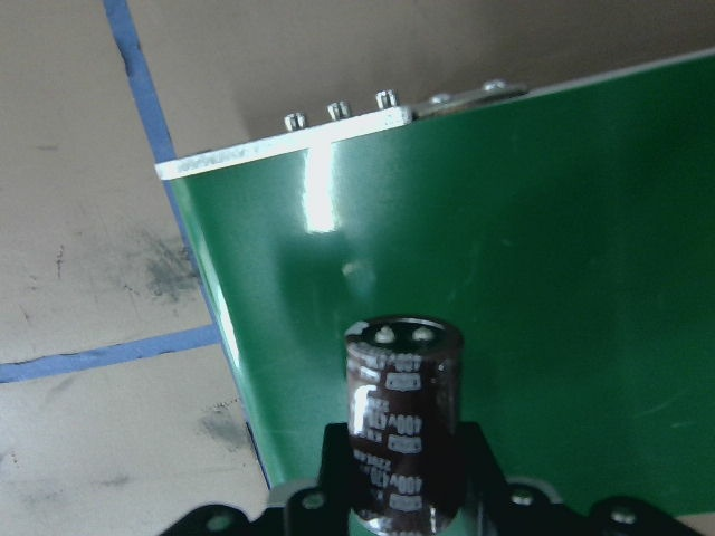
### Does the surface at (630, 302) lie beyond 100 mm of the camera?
Yes.

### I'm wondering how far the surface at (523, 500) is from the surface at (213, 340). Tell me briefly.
~181 mm

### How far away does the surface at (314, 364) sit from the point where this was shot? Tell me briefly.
Looks like 180 mm.

